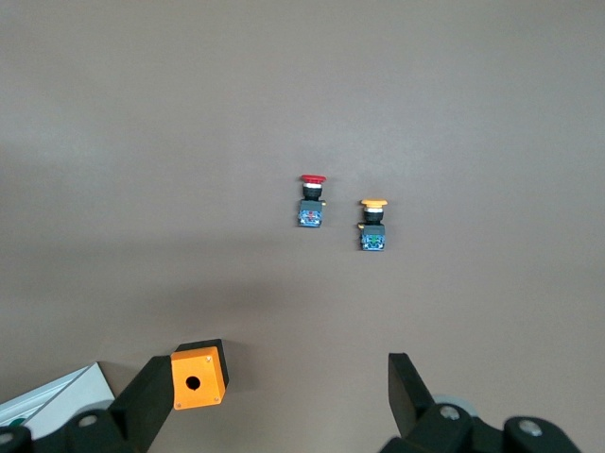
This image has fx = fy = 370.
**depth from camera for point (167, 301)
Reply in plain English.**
The depth of point (167, 301) is 0.591 meters.

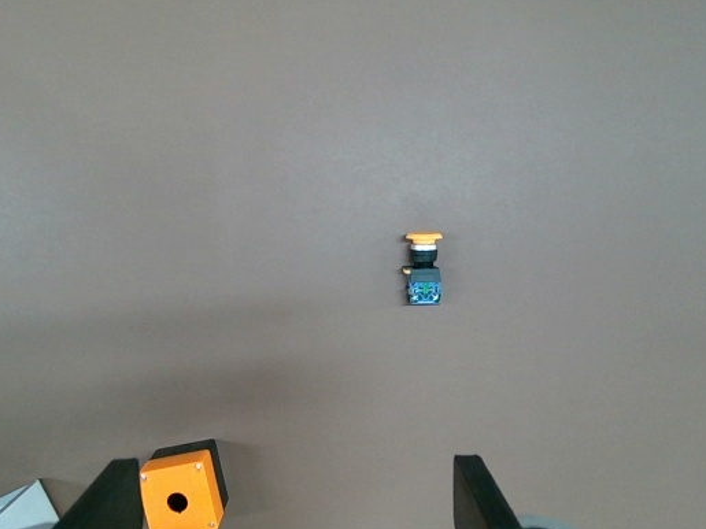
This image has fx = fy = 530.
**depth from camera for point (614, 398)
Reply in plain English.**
The depth of point (614, 398) is 0.619 meters.

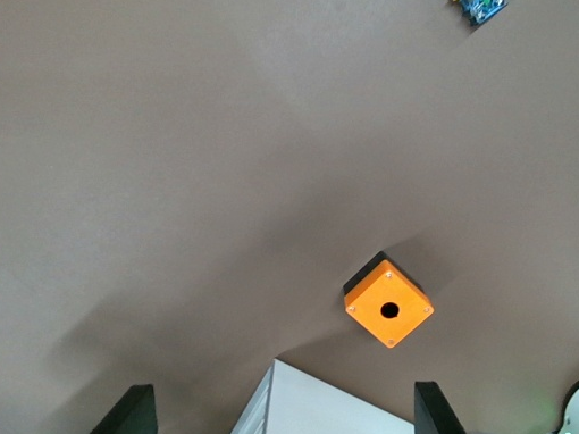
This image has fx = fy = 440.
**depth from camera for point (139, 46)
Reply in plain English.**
The depth of point (139, 46) is 0.497 meters.

